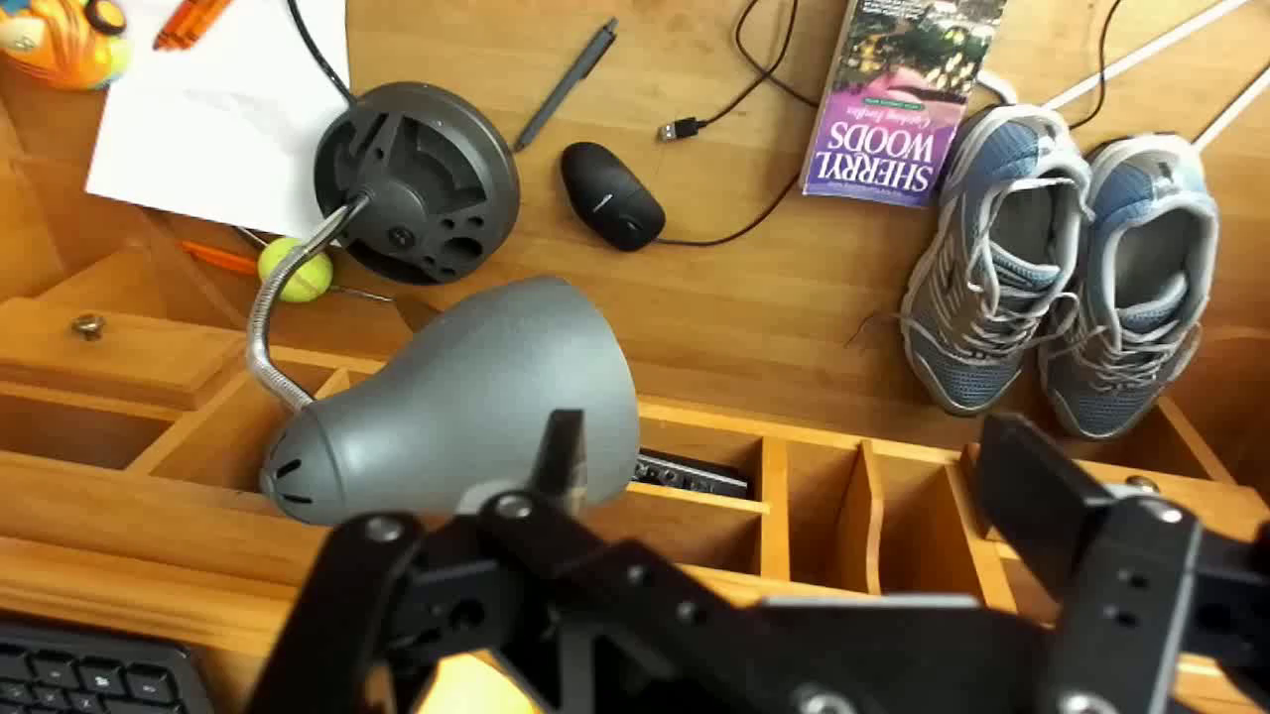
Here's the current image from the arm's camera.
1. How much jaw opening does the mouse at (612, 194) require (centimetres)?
6.0 centimetres
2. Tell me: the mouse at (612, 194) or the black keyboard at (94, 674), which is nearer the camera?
the black keyboard
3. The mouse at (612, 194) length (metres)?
0.107 metres
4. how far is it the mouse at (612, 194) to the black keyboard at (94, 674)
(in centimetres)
46.1 centimetres
